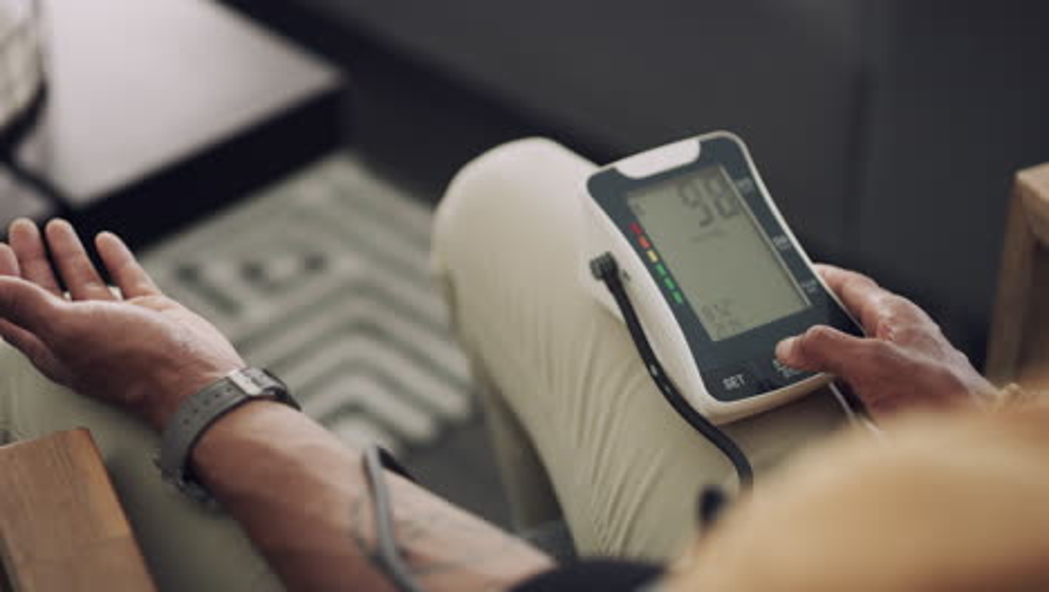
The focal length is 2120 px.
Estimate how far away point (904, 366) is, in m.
1.016
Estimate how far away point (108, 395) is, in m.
1.064
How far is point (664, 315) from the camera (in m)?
1.065
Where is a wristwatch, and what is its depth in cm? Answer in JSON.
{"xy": [205, 418], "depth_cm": 103.1}
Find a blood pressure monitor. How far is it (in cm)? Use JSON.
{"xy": [709, 272], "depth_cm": 109.3}
